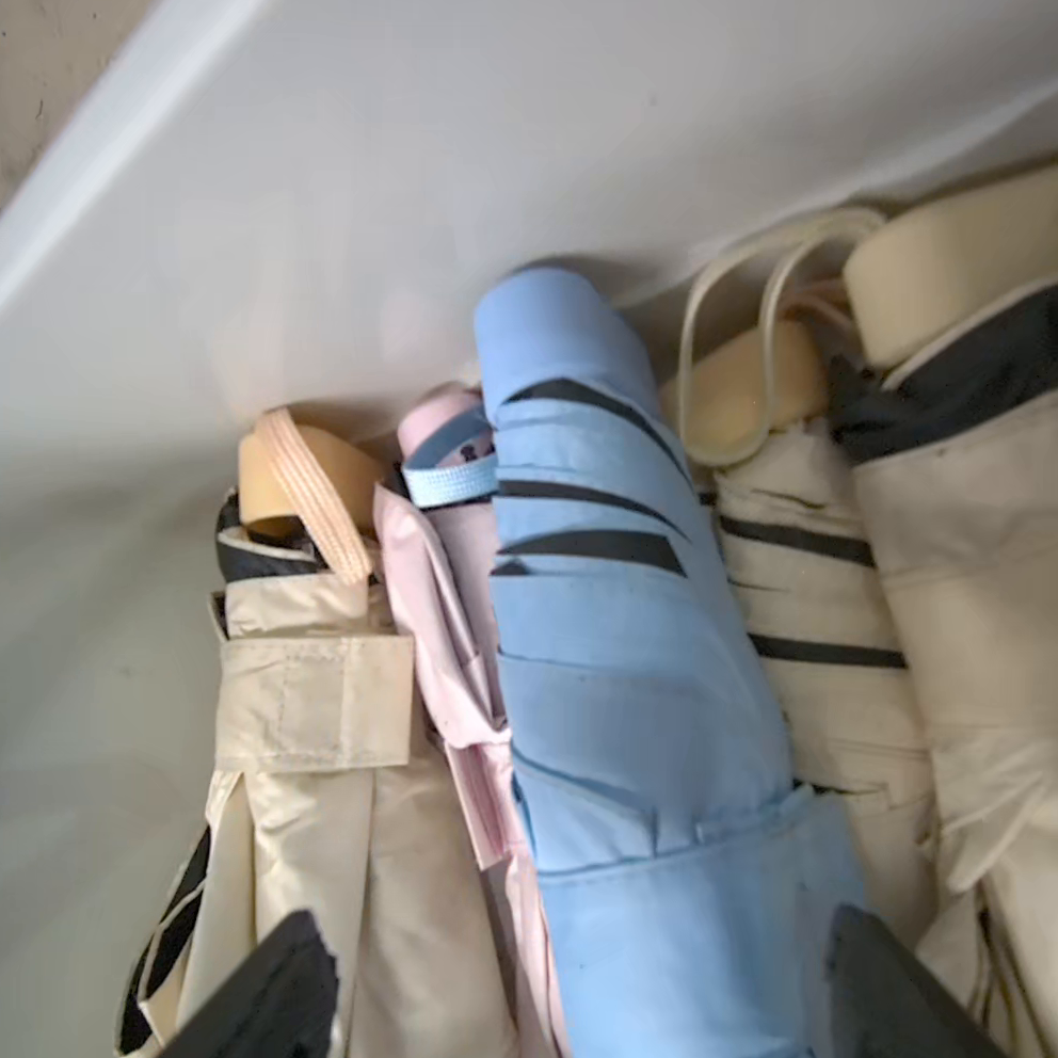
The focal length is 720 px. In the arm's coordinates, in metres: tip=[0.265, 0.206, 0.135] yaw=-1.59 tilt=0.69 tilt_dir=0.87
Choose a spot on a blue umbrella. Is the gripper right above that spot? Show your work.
Blue umbrella: at (700, 870)
Where the gripper would land: (684, 865)
Gap right in the picture ≈ 0.001 m
Gap up in the picture ≈ -0.001 m
Picture right, in the arm's axes = (cos(yaw), sin(yaw)) = (cos(-1.59), sin(-1.59)) = (-0.019, -1.000)
Picture up, in the arm's axes = (-sin(yaw), cos(yaw)) = (1.000, -0.019)
Move = gap right · picture right + gap up · picture up = 0.001 · (-0.019, -1.000) + (-0.001) · (1.000, -0.019) = (-0.001, -0.001) m
Goal = tip + move = (0.265, 0.206) + (-0.001, -0.001) = (0.264, 0.205) m
Length of the move = √((-0.001)² + (-0.001)²) = 0.001 m
Lined up (within 0.02 m)? 0.001 < 0.02, so yes
